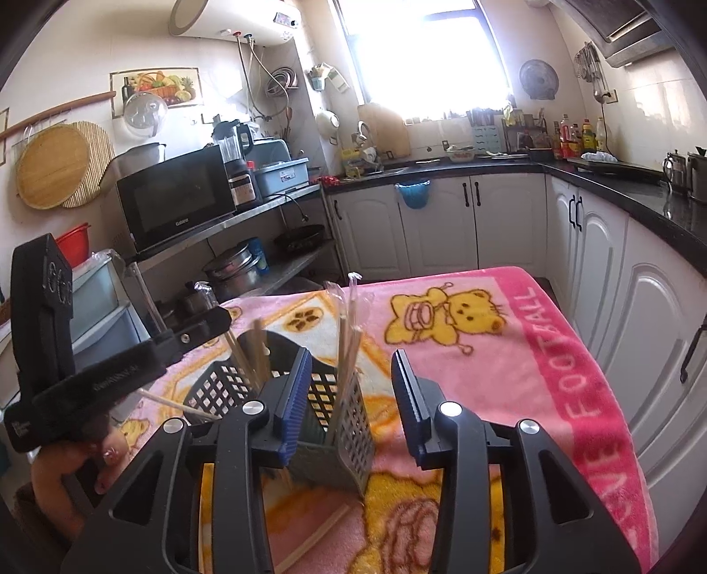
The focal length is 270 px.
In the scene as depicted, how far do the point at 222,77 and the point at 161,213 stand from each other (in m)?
1.21

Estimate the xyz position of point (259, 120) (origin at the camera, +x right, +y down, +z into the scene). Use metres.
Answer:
(-0.623, -1.155, 1.502)

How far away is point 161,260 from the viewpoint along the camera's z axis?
714 millimetres

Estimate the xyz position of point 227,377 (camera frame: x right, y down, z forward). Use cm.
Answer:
(-14.5, 10.3, 28.4)

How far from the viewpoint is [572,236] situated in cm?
78.0

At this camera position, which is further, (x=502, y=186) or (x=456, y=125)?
(x=456, y=125)

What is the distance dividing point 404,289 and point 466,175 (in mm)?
970

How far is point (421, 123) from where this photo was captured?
1.63 m

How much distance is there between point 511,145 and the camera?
133.9 centimetres

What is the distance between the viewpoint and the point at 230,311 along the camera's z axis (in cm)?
66.8

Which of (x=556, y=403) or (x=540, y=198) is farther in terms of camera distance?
(x=540, y=198)

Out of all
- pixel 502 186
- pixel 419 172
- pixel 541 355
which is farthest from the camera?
pixel 419 172

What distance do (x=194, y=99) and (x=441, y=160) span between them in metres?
1.57

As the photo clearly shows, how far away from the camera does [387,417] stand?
30.1 cm

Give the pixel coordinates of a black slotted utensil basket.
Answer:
(329, 398)

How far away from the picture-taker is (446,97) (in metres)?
1.50

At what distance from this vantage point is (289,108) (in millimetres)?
1541

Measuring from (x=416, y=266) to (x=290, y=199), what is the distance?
0.81 m
